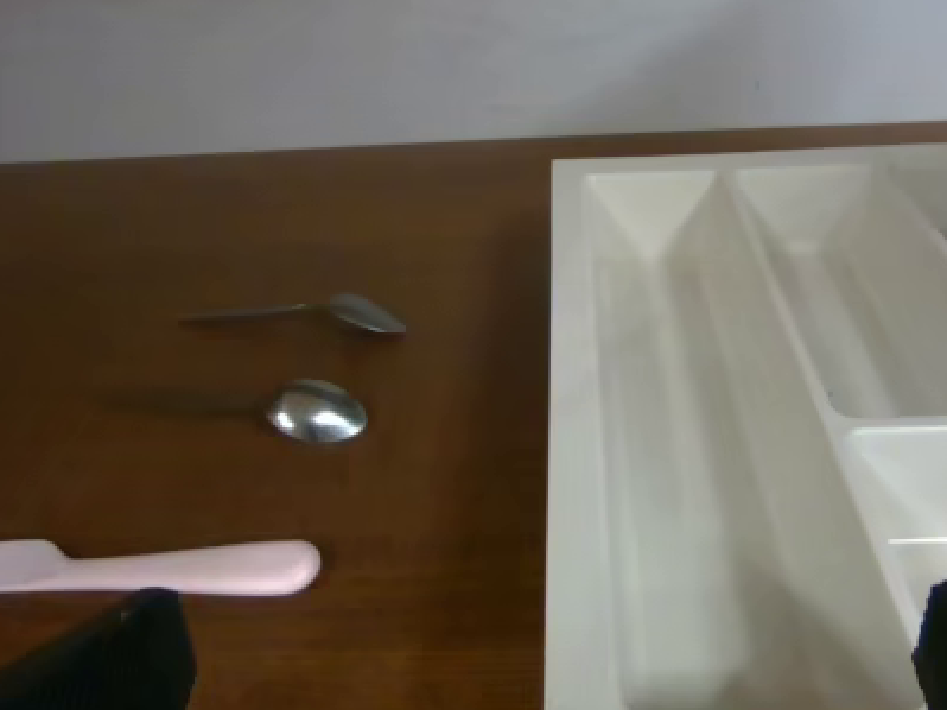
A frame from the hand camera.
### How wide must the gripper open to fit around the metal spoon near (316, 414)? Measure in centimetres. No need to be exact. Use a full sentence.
The width of the metal spoon near (316, 414) is 3 cm.

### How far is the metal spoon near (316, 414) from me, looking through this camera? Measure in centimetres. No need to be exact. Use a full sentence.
Measured from the camera, the metal spoon near (316, 414) is 33 cm away.

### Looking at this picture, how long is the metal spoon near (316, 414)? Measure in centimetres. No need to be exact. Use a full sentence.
The length of the metal spoon near (316, 414) is about 4 cm.

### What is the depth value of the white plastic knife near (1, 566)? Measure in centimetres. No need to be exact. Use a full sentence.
Along the camera's viewing axis, the white plastic knife near (1, 566) is 28 cm out.

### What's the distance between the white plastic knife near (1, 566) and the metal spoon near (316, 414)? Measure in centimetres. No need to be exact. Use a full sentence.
The direct distance between the white plastic knife near (1, 566) and the metal spoon near (316, 414) works out to 12 cm.

